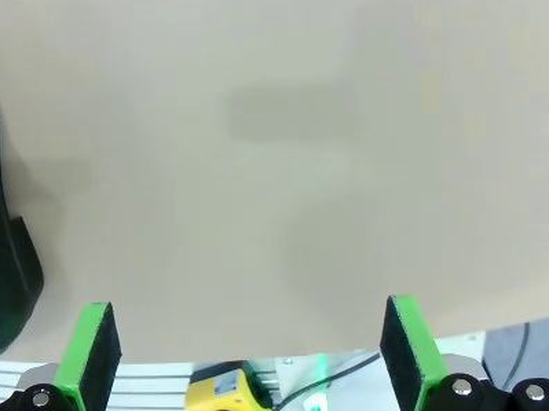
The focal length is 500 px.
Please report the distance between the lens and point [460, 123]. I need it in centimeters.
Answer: 29 cm.
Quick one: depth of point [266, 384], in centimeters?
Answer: 57 cm.
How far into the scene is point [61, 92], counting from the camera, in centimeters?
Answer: 29 cm.
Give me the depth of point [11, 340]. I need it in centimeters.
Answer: 30 cm.
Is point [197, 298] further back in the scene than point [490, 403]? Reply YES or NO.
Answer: YES.
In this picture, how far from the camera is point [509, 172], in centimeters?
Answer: 30 cm.
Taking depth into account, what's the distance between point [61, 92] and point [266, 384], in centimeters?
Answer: 42 cm.
